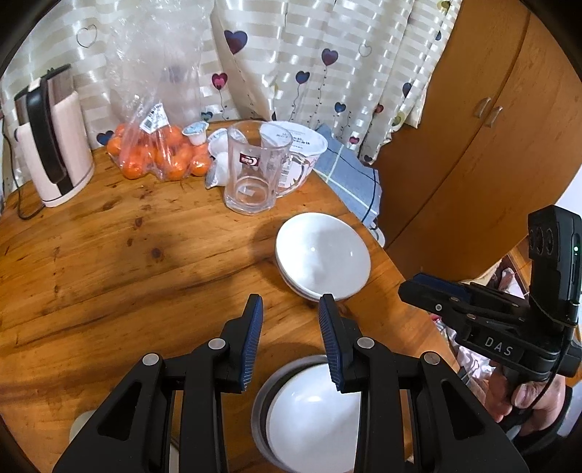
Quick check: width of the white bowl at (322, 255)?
The white bowl at (322, 255) is approximately 11.0 centimetres in width.
